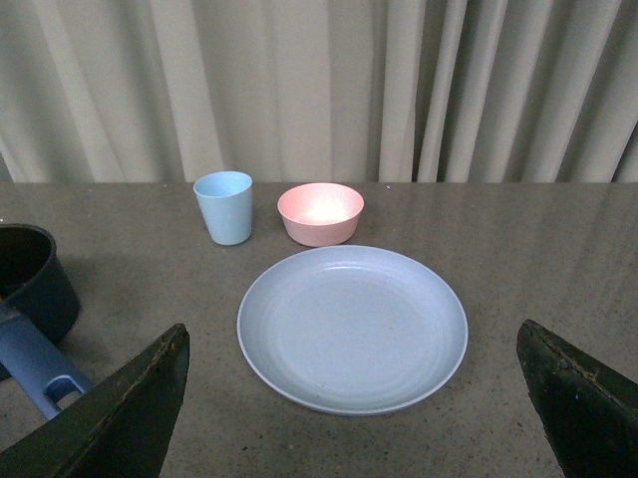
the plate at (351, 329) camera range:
41 centimeters
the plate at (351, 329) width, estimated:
22 centimeters
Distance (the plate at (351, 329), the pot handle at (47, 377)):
26 centimeters
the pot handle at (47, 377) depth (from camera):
26 centimeters
